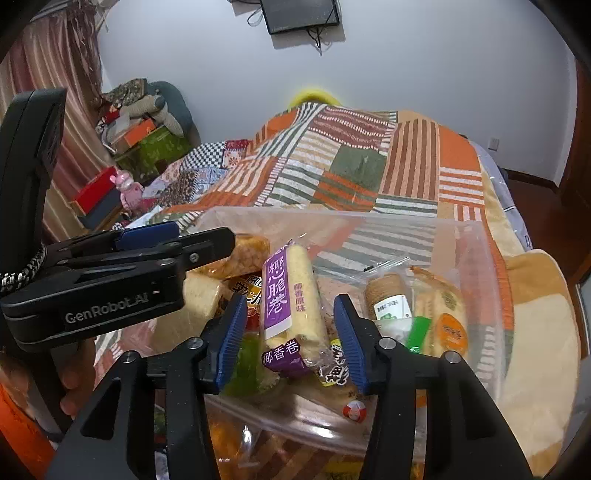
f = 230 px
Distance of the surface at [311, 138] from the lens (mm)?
463 mm

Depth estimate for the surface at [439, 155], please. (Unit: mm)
398 mm

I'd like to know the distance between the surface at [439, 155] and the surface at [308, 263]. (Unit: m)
0.448 m

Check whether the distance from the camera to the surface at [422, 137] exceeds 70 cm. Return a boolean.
false

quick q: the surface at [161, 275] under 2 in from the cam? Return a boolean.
false

